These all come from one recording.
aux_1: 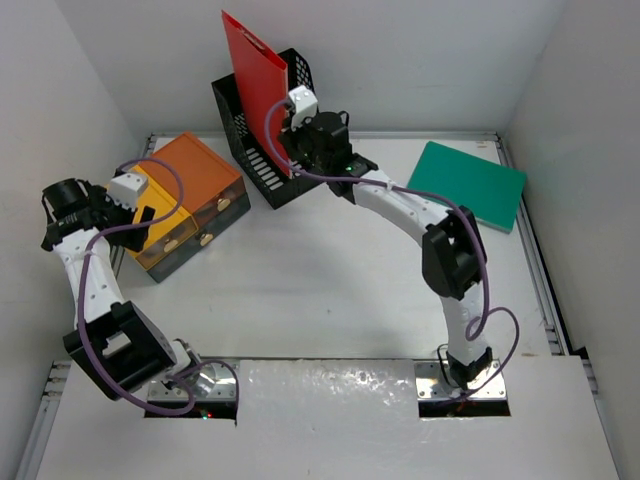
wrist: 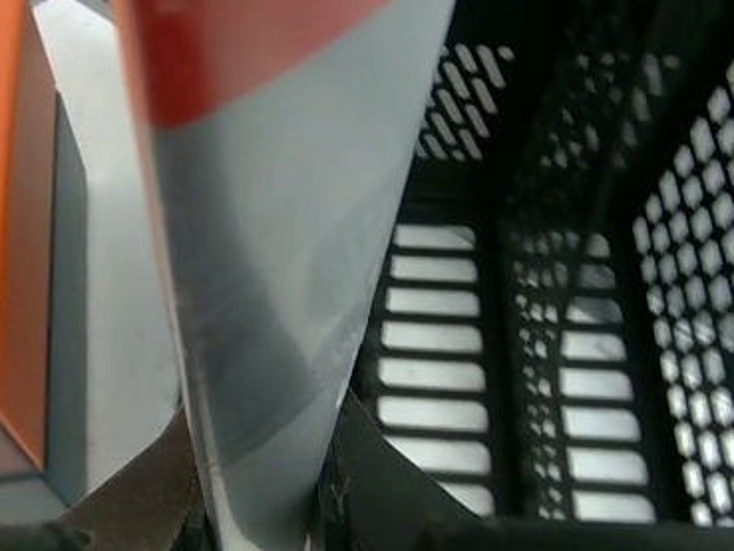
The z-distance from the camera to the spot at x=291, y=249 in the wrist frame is 6.2 centimeters.
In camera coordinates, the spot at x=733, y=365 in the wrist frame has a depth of 37.4 centimeters.
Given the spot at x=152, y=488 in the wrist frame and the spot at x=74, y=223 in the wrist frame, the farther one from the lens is the spot at x=74, y=223 in the wrist frame.
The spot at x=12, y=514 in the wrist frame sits 33.5 centimeters from the camera.
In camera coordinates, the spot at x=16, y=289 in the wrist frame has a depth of 30.0 centimeters.
